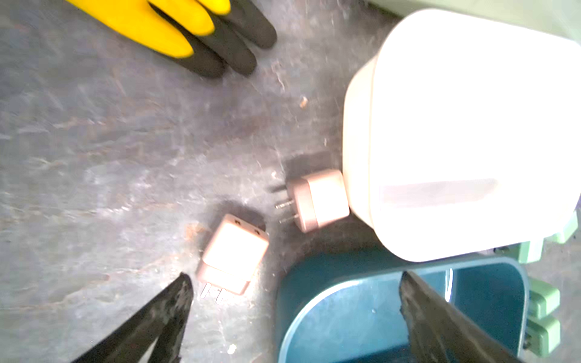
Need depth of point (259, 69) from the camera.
6.7 in
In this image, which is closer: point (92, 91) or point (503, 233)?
Point (92, 91)
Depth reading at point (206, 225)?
6.7 in
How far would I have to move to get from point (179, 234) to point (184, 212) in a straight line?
0.7 in
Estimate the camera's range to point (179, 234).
6.5 in
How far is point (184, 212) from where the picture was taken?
6.5 in
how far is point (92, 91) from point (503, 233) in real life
14.0 in
